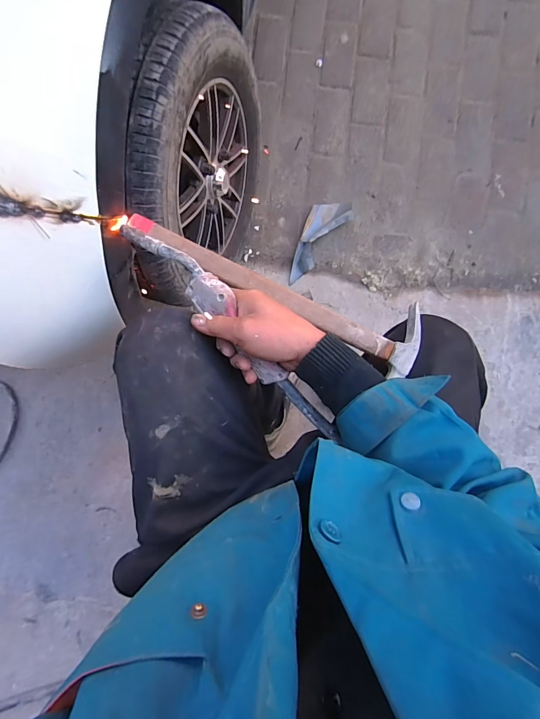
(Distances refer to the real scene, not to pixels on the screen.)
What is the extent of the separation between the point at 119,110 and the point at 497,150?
0.998 meters

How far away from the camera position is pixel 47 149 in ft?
1.129

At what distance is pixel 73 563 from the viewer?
884 mm

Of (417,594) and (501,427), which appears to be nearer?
(417,594)

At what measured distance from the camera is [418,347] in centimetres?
46.0

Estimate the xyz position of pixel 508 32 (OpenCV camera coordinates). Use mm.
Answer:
(665, -909, 914)

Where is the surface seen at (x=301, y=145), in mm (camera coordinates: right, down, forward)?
(93, -602, 979)

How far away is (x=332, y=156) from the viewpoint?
0.973 metres

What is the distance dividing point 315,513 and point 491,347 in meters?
0.841

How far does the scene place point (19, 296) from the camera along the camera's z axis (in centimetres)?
39.7

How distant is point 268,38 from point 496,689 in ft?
4.436

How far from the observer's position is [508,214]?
921 millimetres

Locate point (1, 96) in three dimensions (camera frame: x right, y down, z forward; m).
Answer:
(-0.219, -0.218, 0.304)

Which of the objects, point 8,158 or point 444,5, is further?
point 444,5

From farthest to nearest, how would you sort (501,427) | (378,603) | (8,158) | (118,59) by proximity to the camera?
(501,427) > (118,59) > (8,158) > (378,603)

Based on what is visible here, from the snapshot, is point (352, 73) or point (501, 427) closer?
point (501, 427)

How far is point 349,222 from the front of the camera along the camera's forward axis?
956 millimetres

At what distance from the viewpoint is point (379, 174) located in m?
0.945

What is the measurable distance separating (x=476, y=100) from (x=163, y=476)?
1210 millimetres

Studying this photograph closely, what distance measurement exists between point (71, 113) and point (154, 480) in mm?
390

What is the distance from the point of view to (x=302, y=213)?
3.213 feet

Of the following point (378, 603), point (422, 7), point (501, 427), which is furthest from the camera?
point (422, 7)

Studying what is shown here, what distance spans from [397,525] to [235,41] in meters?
0.775
